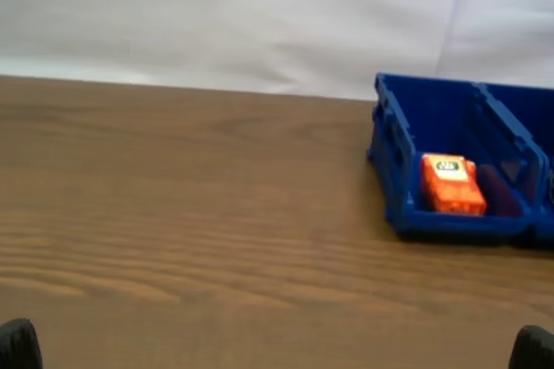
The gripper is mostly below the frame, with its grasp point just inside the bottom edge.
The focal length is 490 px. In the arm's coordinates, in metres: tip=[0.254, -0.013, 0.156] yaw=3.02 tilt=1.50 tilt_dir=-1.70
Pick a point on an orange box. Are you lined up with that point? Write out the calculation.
Orange box: at (450, 189)
Going straight down, the gripper lands: below the picture
Error right in the picture: about 0.137 m
Error up in the picture: about 0.261 m
Picture right, in the arm's axes = (cos(yaw), sin(yaw)) = (cos(3.02), sin(3.02)) = (-0.993, 0.121)
Picture up, in the arm's axes = (-sin(yaw), cos(yaw)) = (-0.121, -0.993)
Move = error right * picture right + error up * picture up = 0.137 * (-0.993, 0.121) + 0.261 * (-0.121, -0.993) = (-0.168, -0.243) m
Target = tip + move = (0.254, -0.013) + (-0.168, -0.243) = (0.086, -0.256) m
Length of the move = sqrt((-0.168)^2 + (-0.243)^2) = 0.295 m
Lined up (within 0.02 m)? 0.295 >= 0.02, so no
